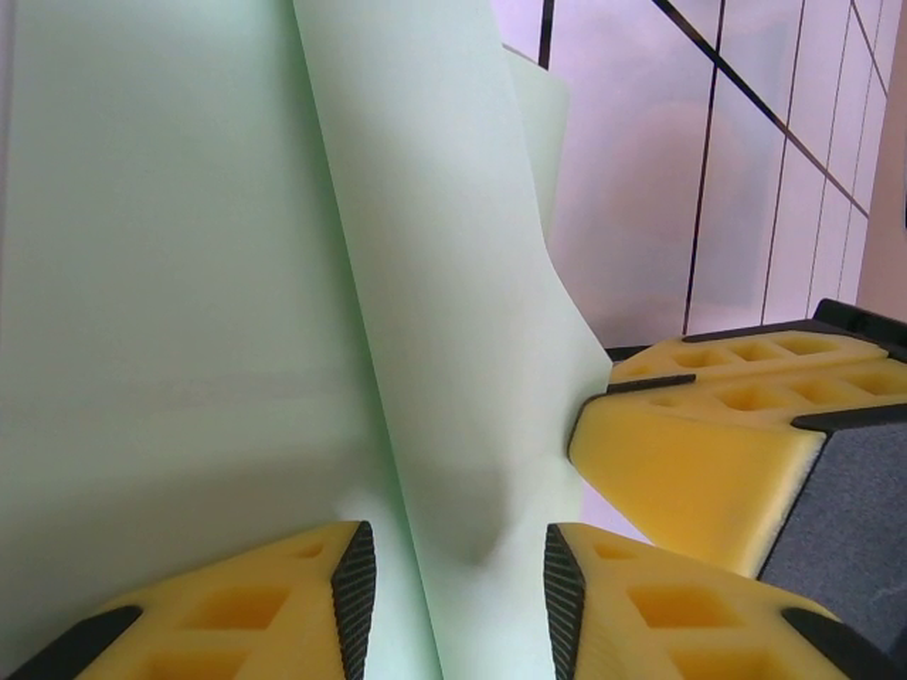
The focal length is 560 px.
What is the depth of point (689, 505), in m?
0.10
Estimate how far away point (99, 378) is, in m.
0.07
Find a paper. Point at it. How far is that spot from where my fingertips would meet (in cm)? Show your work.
Where the fingertips would meet: at (459, 547), depth ≈ 9.4 cm
Paper: at (486, 357), depth ≈ 9.3 cm
Forward = object depth - fingertip depth = 9.3 - 9.4 = -0.1 cm
Right of the fingertips ≈ 0.5 cm
Down from the fingertips ≈ -3.2 cm
Total distance = √(forward² + right² + down²) = √((-0.1)² + 0.5² + (-3.2)²) = 3.2 cm
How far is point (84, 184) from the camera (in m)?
0.06
